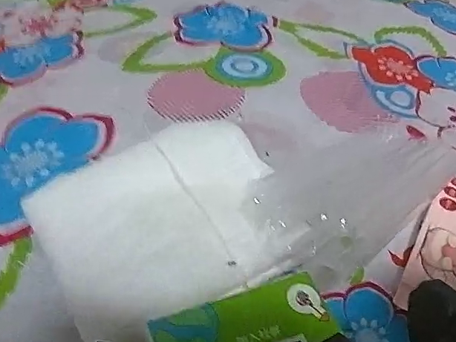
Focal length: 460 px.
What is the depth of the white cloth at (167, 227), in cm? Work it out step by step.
Real size ≈ 7.5 cm
Endpoints: (59, 283), (250, 185)
Size in the image = √((250 - 59)² + (283 - 185)²) = 215 px
Depth = focal length · real size / size in the image = 460 · 7.5 / 215 = 16.0 cm
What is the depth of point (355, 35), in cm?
31.7
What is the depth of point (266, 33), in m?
0.31
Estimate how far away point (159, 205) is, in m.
0.15
